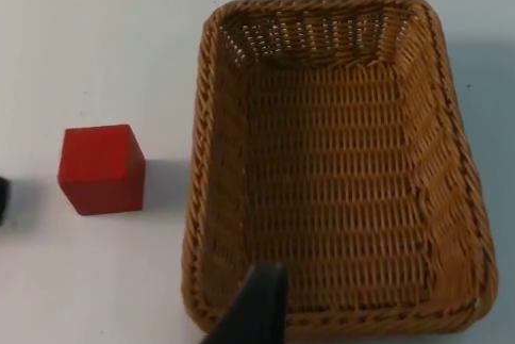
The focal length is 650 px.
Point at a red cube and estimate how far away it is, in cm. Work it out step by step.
Position in the image: (102, 168)
Opposite edges: (58, 173), (145, 166)
Size in pixels = √((145 - 58)² + (173 - 166)²) = 87 px
True size ≈ 6.9 cm
Distance = focal length × true size / size in pixels = 650 × 6.9 / 87 = 51.6 cm
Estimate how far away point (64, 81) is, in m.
0.600
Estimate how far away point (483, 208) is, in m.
0.433
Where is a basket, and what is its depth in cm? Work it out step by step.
Position in the image: (200, 182)
Opposite edges: (190, 172), (473, 161)
Size in pixels = √((473 - 190)² + (172 - 161)²) = 283 px
True size ≈ 20.0 cm
Distance = focal length × true size / size in pixels = 650 × 20.0 / 283 = 45.9 cm
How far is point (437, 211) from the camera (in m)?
0.475
